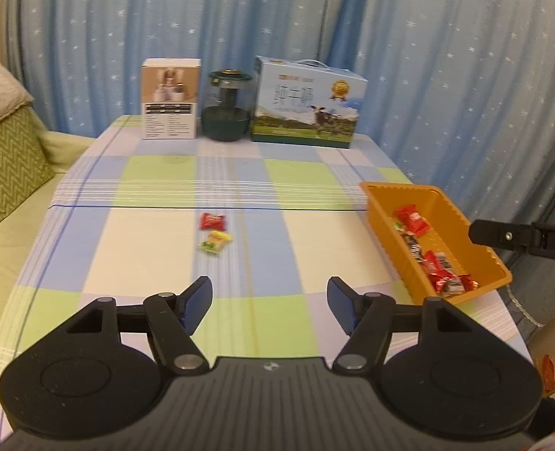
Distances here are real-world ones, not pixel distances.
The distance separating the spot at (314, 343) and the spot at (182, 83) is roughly twenty-two inches.
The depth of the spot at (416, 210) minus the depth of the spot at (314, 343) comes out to nine inches.
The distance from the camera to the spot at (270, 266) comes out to fifteen inches.
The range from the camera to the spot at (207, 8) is twenty-seven inches.
